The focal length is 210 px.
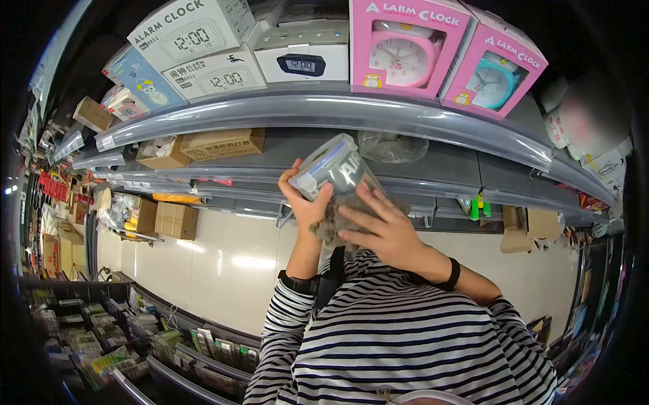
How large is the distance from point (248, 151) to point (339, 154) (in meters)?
0.347

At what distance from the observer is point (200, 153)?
1.750 ft

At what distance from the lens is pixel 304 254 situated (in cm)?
34.5

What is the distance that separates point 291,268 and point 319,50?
1.102ft

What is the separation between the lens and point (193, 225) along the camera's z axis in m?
1.335

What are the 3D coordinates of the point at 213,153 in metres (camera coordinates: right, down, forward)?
(-0.328, -0.146, 0.549)

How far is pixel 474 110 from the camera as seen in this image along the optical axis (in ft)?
0.684

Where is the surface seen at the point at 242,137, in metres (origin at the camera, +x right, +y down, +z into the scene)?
(-0.209, -0.168, 0.492)

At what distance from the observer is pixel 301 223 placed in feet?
1.139

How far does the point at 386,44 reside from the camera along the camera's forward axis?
173 millimetres

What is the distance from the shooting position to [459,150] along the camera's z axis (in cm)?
48.5

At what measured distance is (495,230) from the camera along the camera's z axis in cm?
106.6

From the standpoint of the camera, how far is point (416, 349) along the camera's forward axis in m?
0.170

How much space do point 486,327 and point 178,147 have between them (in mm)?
817

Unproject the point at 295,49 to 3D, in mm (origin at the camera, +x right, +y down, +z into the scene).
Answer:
(-31, -170, 183)

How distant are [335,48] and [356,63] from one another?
29 millimetres

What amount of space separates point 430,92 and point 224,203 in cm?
139.5
